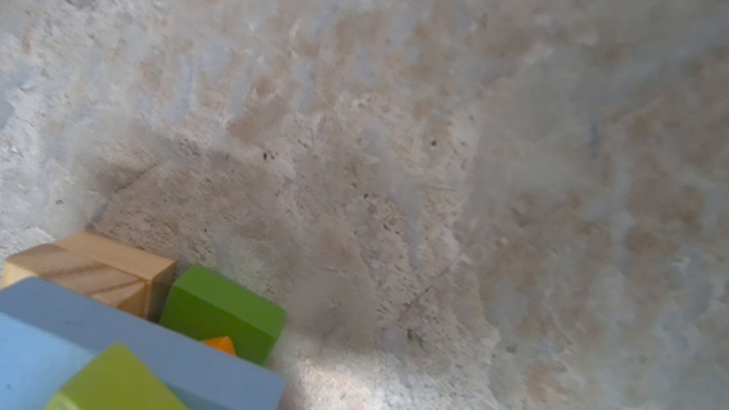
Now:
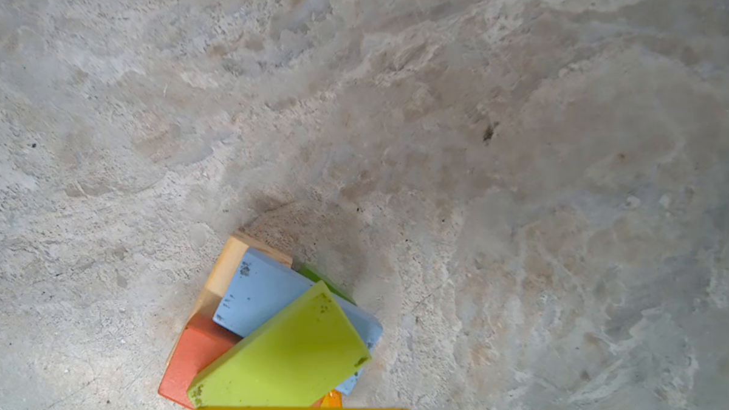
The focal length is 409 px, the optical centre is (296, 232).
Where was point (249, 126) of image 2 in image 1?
[52, 49]
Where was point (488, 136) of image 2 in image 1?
out of view
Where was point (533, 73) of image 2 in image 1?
out of view
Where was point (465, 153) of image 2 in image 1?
out of view
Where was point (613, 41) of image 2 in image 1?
out of view
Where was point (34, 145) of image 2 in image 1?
out of view
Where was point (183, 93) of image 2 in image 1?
out of view
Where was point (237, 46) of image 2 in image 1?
out of view
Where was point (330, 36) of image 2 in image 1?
out of view
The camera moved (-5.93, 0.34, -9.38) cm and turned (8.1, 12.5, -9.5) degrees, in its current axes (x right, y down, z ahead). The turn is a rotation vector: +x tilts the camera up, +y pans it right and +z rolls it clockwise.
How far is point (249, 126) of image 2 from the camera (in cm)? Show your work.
In image 1: (52, 49)
Lens distortion: small, but non-square pixels can throw off triangulation
Depth by eye: about 19.5 cm
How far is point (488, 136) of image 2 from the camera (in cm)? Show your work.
In image 1: out of view, so can't triangulate
Depth by eye: about 19.7 cm
